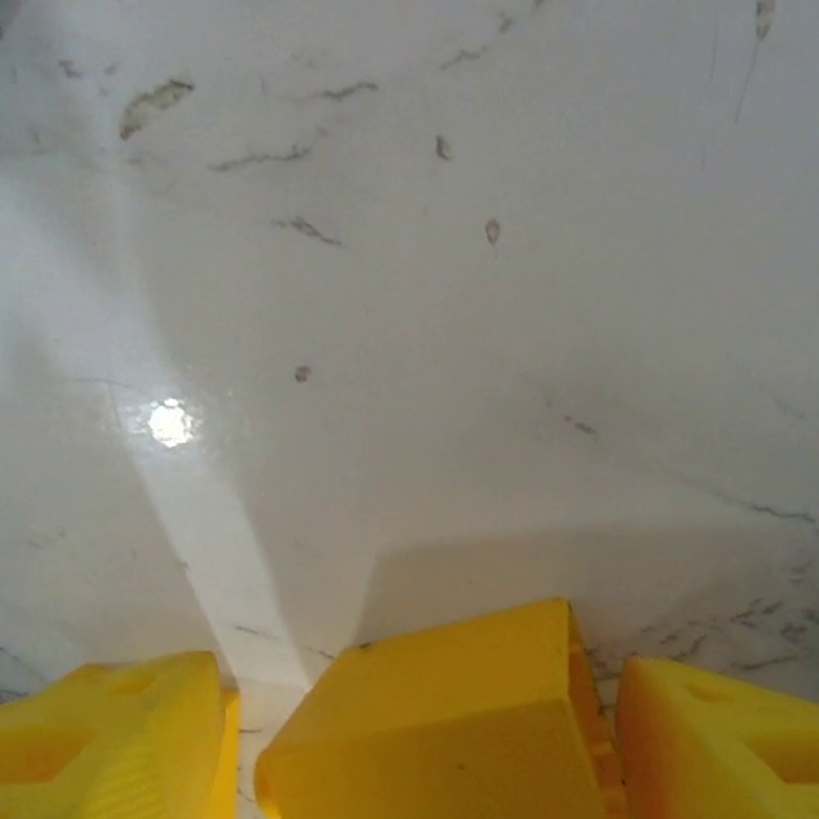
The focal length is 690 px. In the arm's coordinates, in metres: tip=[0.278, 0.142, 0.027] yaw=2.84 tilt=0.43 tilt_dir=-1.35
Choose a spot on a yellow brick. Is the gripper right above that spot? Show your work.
Yellow brick: at (434, 727)
Where the gripper would land: (420, 691)
Gap right in the image ≈ 0.005 m
Gap up in the image ≈ 0.003 m
Image right, in the arm's axes = (cos(yaw), sin(yaw)) = (cos(2.84), sin(2.84)) = (-0.955, 0.297)
Image up, in the arm's axes = (-sin(yaw), cos(yaw)) = (-0.297, -0.955)
Move = gap right * image right + gap up * image up = 0.005 * (-0.955, 0.297) + 0.003 * (-0.297, -0.955) = (-0.006, -0.001) m
New position = tip + move = (0.278, 0.142) + (-0.006, -0.001) = (0.272, 0.141) m
Distance to move = sqrt((-0.006)^2 + (-0.001)^2) = 0.006 m
Lined up (within 0.02 m)? 0.006 < 0.02, so yes
